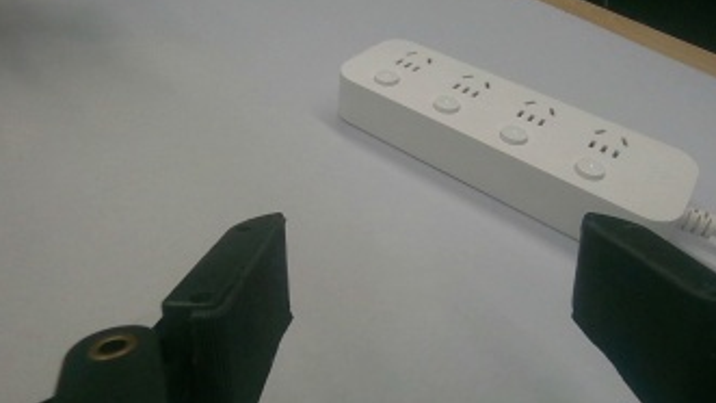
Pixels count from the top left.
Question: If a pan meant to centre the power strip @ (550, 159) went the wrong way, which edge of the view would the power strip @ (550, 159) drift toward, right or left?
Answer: right

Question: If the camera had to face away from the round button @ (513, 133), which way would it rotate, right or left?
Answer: left

